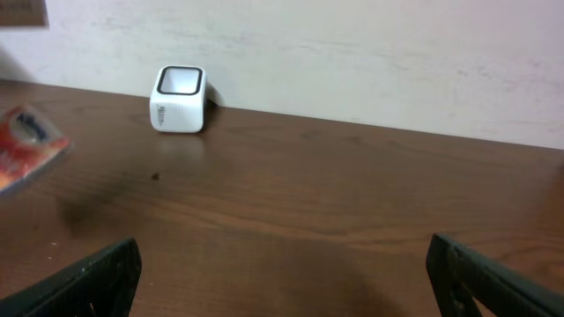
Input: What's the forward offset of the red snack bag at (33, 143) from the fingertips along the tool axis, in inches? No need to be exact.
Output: 5in.
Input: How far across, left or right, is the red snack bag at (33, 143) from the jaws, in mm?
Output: 197mm left.
